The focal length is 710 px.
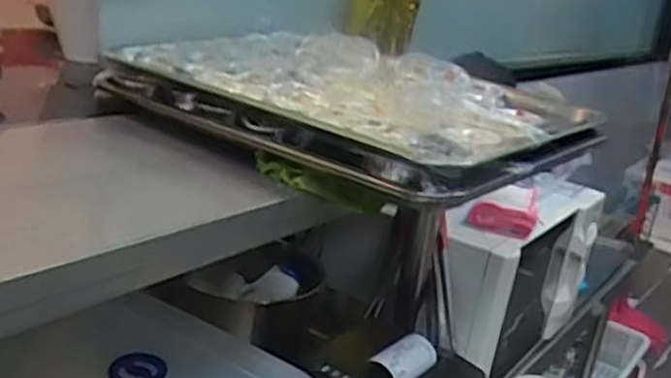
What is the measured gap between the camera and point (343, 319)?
1034 millimetres

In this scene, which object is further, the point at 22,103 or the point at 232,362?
the point at 22,103

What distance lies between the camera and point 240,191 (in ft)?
2.086

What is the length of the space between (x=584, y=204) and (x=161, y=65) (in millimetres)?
715

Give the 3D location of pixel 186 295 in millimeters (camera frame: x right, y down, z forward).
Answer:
(-172, 123, 822)

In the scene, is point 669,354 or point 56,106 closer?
point 56,106

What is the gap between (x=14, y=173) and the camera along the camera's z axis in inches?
33.86

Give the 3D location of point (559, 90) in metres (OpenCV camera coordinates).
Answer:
(0.338, -0.149, 1.075)

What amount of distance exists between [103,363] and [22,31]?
0.976m

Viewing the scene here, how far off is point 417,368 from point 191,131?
342mm

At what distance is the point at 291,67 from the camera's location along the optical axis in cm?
82.3

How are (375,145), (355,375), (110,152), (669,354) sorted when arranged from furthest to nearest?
1. (669,354)
2. (110,152)
3. (355,375)
4. (375,145)

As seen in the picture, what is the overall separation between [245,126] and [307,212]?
0.391ft

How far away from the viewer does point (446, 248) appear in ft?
3.046

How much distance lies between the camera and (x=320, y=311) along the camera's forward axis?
3.368 feet

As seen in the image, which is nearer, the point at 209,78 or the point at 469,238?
the point at 209,78

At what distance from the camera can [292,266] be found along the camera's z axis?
39.47 inches

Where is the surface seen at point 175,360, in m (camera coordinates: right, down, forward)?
(-0.160, 0.170, 0.707)

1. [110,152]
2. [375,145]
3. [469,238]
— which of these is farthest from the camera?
[469,238]

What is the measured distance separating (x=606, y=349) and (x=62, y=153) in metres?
1.874

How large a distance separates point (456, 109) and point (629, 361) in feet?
6.362

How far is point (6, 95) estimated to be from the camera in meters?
1.100

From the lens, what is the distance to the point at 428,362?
2.465 ft
